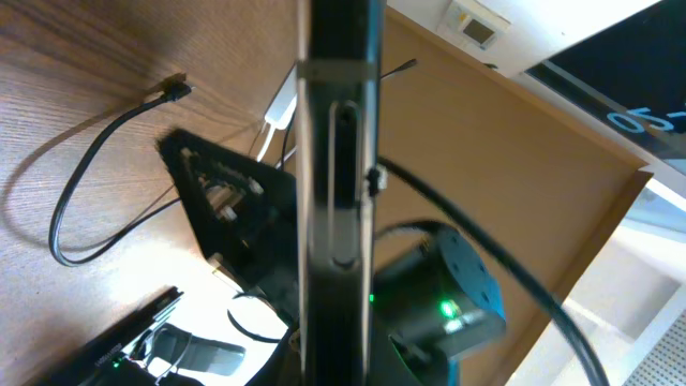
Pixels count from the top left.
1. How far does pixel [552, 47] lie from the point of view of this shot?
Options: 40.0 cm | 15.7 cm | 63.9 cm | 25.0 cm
63.9 cm
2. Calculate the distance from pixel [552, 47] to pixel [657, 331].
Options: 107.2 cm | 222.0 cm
222.0 cm
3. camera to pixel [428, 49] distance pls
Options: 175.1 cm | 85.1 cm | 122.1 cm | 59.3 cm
85.1 cm
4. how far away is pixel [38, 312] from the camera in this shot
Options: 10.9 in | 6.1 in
10.9 in
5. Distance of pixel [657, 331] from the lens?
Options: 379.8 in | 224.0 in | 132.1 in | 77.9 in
77.9 in
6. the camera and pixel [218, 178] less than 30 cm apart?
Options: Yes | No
Yes
